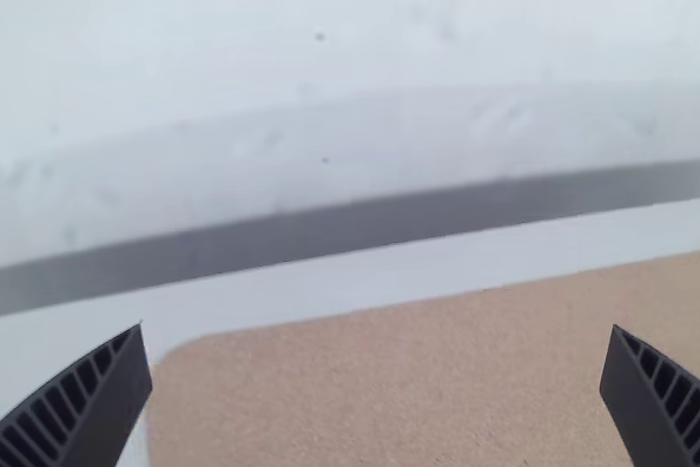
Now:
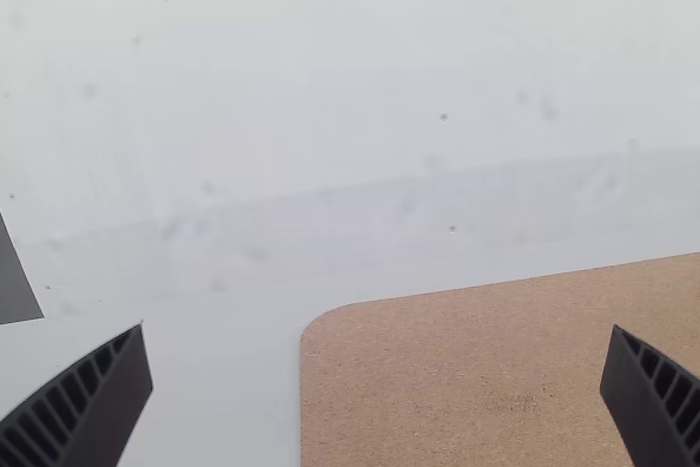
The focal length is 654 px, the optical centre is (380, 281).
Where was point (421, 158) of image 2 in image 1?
[289, 87]
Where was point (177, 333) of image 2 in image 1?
[10, 373]
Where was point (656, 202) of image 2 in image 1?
[563, 135]
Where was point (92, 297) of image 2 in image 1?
out of view
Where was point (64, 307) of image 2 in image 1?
out of view
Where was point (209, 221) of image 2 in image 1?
[51, 164]
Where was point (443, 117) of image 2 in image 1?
[319, 42]
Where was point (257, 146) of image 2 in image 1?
[101, 82]
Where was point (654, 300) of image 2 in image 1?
[574, 341]
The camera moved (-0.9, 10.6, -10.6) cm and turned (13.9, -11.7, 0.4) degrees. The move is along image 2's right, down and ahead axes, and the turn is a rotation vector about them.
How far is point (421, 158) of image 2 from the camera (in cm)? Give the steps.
Match in image 1: (289, 87)
Lens distortion: too large to triangulate
Depth ≈ 74.3 cm
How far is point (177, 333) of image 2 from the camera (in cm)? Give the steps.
Match in image 1: (10, 373)
Lens distortion: too large to triangulate
Depth ≈ 46.1 cm
